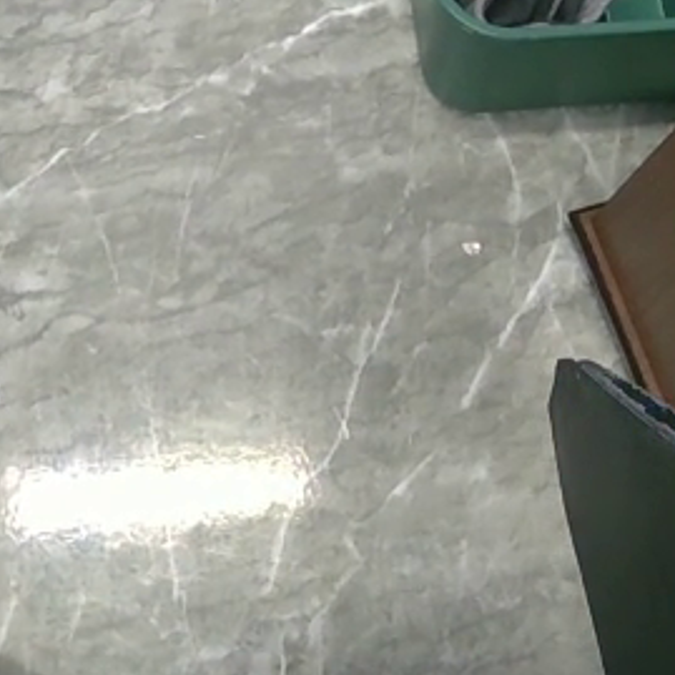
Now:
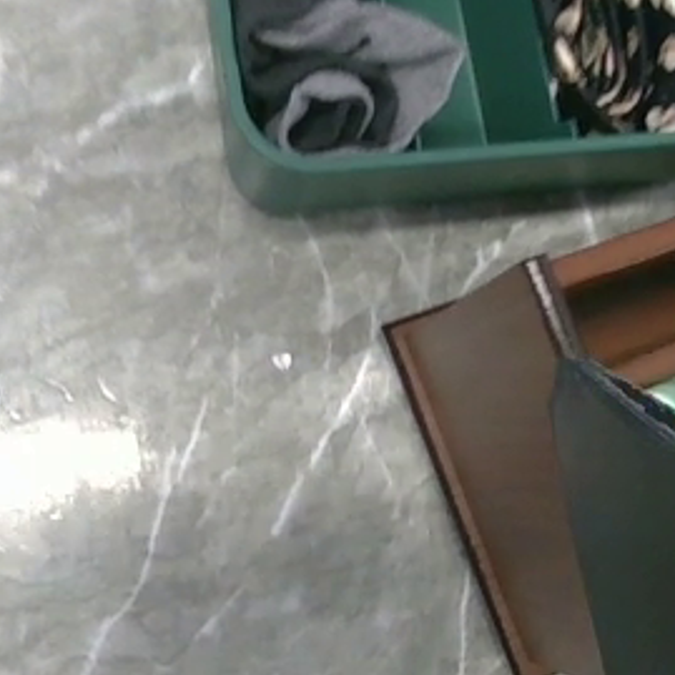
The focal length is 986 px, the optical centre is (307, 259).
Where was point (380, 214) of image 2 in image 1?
[566, 115]
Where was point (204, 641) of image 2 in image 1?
[396, 501]
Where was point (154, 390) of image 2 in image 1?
[350, 269]
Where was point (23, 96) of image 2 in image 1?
[235, 9]
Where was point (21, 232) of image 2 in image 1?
[231, 126]
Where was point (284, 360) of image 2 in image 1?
[474, 246]
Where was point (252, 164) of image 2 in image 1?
[445, 59]
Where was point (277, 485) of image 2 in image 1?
[466, 361]
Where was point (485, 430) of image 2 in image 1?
out of view
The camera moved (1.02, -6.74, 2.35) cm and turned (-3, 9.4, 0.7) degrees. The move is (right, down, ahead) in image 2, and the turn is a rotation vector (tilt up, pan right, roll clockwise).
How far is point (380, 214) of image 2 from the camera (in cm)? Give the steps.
Match in image 1: (566, 115)
Lens distortion: small
Corrected for the turn = (566, 115) rotated by (3, -9.4, -0.7) degrees = (398, 65)
Parallax in y = 65 - 214 = -149 px
Pixels from centre = 65 - 259 = -194 px
Depth = (focal length * move down - pixels from centre * move ahead) / parallax = (986 * (-6.74) - (-194) * 2.35) / (-149) = (-6645.64 - (-455.9)) / (-149) = -6189.74 / (-149) = 41.5 cm
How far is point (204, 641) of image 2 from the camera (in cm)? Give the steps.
Match in image 1: (396, 501)
Lens distortion: small
Corrected for the turn = (396, 501) rotated by (3, -9.4, -0.7) degrees = (236, 446)
Parallax in y = 446 - 641 = -195 px
Pixels from centre = 446 - 259 = 187 px
Depth = (focal length * move down - pixels from centre * move ahead) / parallax = (986 * (-6.74) - 187 * 2.35) / (-195) = (-6645.64 - 439.45) / (-195) = -7085.09 / (-195) = 36.3 cm
